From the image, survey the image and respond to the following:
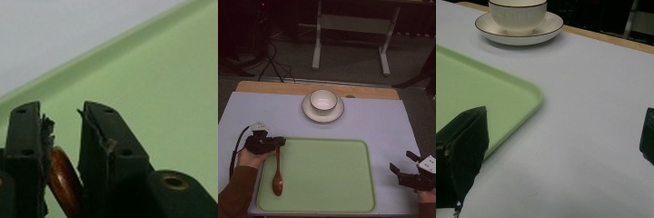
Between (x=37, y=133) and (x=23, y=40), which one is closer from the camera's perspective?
(x=37, y=133)

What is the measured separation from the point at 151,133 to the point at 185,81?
0.054 m

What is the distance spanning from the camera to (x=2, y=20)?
7.26 inches

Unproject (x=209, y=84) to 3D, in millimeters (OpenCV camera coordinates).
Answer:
(61, -15, 231)

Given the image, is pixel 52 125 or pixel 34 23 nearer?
pixel 52 125

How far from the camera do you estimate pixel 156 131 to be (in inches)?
7.23

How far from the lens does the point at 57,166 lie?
0.093 meters

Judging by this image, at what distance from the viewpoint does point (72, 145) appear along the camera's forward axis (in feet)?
0.499

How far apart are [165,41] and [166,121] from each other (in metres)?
0.068

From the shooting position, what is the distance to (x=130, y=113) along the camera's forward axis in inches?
7.17

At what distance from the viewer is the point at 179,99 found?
20.8 centimetres

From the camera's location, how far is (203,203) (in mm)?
70

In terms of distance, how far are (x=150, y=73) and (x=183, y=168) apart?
0.061 metres

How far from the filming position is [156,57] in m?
0.222

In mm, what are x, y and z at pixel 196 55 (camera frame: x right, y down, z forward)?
(56, -36, 244)

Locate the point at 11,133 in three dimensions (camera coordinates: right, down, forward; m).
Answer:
(-0.025, 0.006, 0.084)

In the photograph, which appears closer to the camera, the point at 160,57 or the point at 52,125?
the point at 52,125

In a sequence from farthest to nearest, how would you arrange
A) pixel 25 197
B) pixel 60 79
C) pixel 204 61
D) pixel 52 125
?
1. pixel 204 61
2. pixel 60 79
3. pixel 52 125
4. pixel 25 197

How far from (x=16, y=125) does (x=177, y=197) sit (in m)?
0.044

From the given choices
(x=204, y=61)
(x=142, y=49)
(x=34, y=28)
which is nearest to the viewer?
(x=34, y=28)

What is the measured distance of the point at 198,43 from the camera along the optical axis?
0.835ft

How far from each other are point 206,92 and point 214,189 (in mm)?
68

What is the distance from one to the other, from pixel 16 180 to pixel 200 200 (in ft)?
0.129
